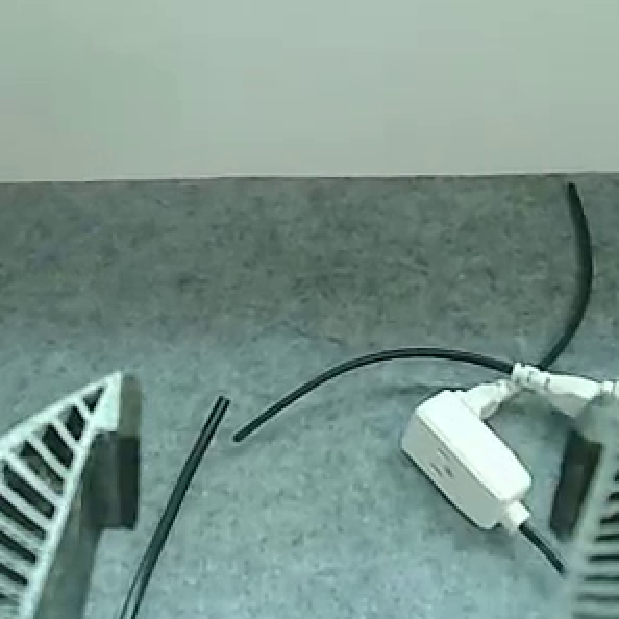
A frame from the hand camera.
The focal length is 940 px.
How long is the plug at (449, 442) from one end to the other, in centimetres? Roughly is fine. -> 6 cm
